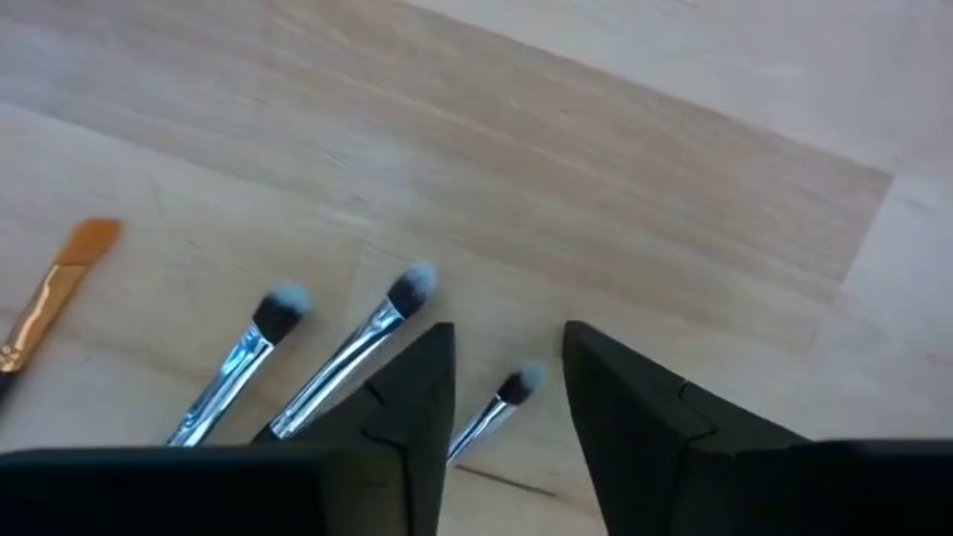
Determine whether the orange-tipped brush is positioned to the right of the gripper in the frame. no
